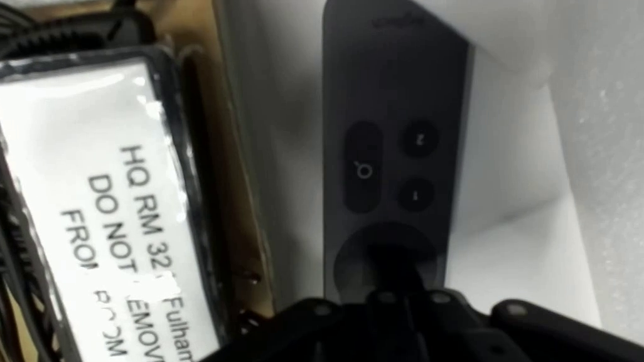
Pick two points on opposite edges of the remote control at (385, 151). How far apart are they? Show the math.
Actual size ≈ 4.5 cm
Edges: (324, 151), (457, 151)
Size in pixels = 457 - 324 = 133 px
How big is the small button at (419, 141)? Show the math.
Actual size ≈ 1.2 cm
Edges: (419, 121), (419, 157)
Size in pixels = 157 - 121 = 36 px
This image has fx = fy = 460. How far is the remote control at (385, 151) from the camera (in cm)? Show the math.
Distance = focal length × actual size / size in pixels = 460 × 4.5 / 133 = 15.6 cm
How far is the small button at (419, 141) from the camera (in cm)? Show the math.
Distance = focal length × actual size / size in pixels = 460 × 1.2 / 36 = 15.3 cm
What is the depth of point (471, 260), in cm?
17.7
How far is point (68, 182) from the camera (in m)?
0.112
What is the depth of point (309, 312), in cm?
11.8
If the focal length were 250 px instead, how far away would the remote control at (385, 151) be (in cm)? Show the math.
Distance = focal length × actual size / size in pixels = 250 × 4.5 / 133 = 8.5 cm
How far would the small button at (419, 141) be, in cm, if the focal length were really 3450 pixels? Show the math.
Distance = focal length × actual size / size in pixels = 3450 × 1.2 / 36 = 115.0 cm
